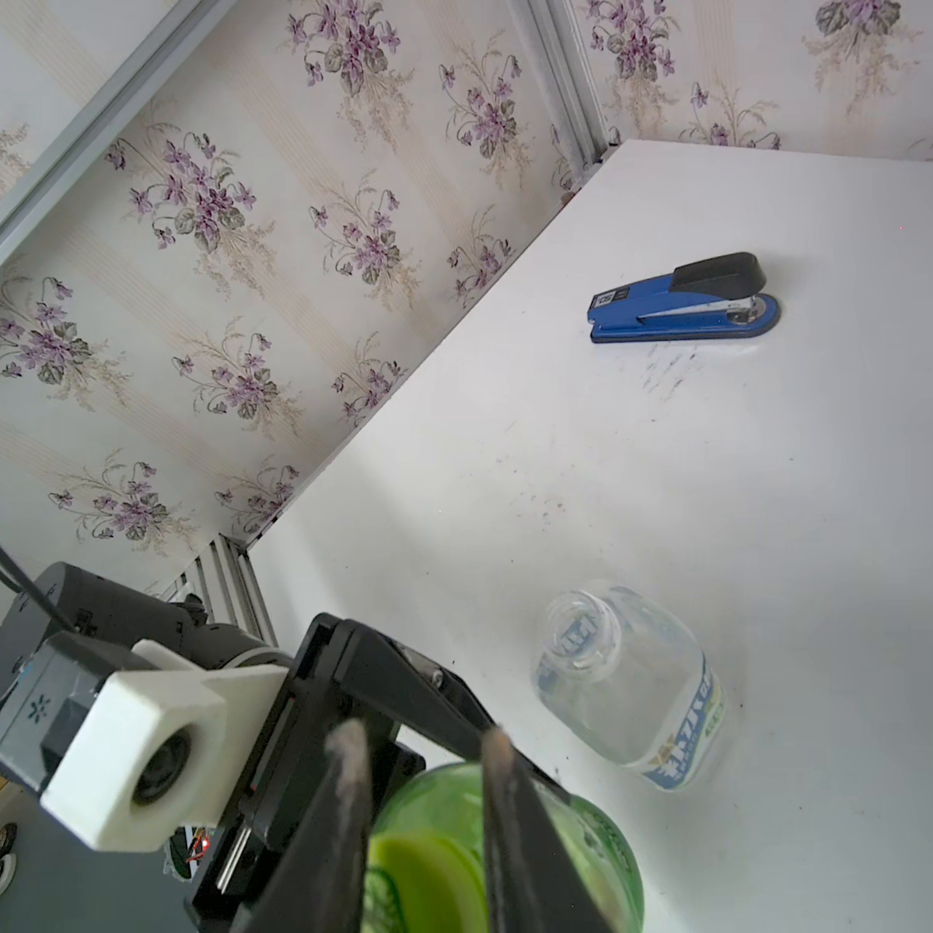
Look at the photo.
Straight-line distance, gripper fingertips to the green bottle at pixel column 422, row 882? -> around 1.8cm
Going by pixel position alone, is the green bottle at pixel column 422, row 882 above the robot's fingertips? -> no
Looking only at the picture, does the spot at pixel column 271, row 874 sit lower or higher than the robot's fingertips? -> lower
